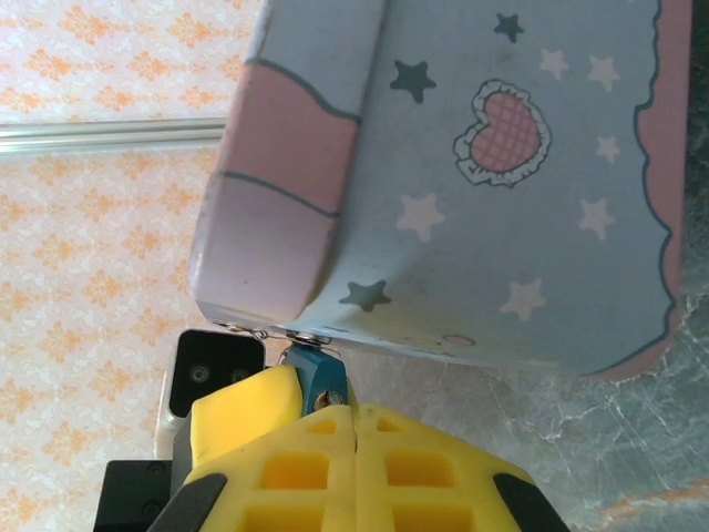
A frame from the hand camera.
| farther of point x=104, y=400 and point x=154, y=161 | Point x=154, y=161 |
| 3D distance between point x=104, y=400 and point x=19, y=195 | 35.0 centimetres |
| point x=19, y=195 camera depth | 67.3 centimetres |
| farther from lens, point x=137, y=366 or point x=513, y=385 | Point x=137, y=366 |
